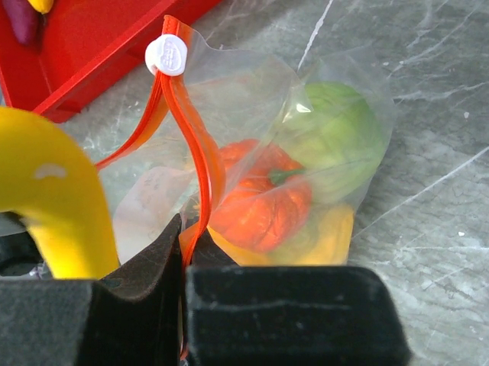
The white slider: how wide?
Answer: around 1.6 cm
